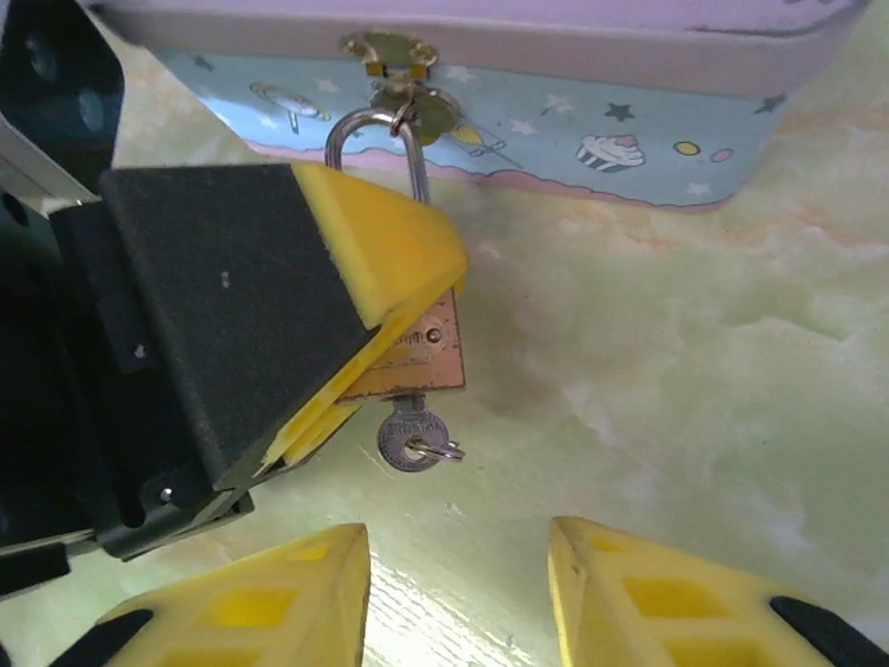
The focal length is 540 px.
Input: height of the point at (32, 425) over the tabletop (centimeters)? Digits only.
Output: 9.2
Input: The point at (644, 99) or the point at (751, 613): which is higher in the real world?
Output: point at (751, 613)
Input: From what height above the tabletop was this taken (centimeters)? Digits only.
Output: 16.0
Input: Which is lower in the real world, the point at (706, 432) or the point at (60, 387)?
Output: point at (706, 432)
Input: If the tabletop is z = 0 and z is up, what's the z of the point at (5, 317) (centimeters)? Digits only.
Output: 9.5
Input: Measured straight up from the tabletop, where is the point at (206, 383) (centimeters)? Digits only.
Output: 8.3
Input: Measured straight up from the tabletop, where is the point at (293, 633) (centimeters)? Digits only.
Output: 10.2
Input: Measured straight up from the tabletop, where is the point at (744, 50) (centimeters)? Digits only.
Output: 7.1
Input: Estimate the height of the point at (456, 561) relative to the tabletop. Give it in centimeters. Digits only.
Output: 0.0
